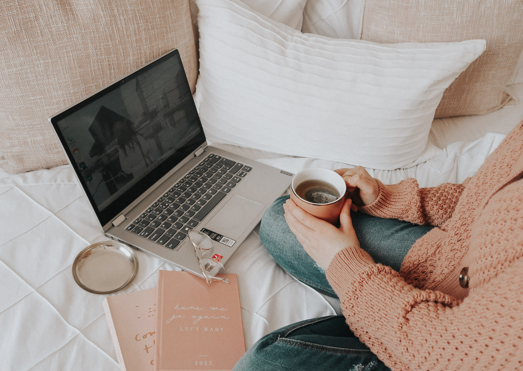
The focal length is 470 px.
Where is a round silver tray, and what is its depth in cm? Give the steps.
Location: (105, 267)
Edges: (73, 273), (137, 261)
Size in the image = √((137 − 73)² + (273 − 261)²) = 65 px
Real size ≈ 10.4 cm
Depth = focal length × real size ÷ size in the image = 470 × 10.4 ÷ 65 = 75.2 cm
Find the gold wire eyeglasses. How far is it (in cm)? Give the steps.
Location: (207, 261)
Edges: (193, 229), (218, 280)
Size in the image = √((218 − 193)² + (280 − 229)²) = 57 px
Real size ≈ 9.0 cm
Depth = focal length × real size ÷ size in the image = 470 × 9.0 ÷ 57 = 74.2 cm
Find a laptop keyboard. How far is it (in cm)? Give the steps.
Location: (189, 201)
Edges: (144, 238), (238, 162)
Size in the image = √((238 − 144)² + (238 − 162)²) = 121 px
Real size ≈ 21.6 cm
Depth = focal length × real size ÷ size in the image = 470 × 21.6 ÷ 121 = 83.9 cm
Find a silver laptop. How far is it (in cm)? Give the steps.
Location: (162, 167)
Edges: (84, 100), (243, 238)
Size in the image = √((243 − 84)² + (238 − 100)²) = 211 px
Real size ≈ 36.7 cm
Depth = focal length × real size ÷ size in the image = 470 × 36.7 ÷ 211 = 81.7 cm
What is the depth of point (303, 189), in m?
0.70
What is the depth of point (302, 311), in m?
0.73
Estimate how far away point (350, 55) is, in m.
0.88
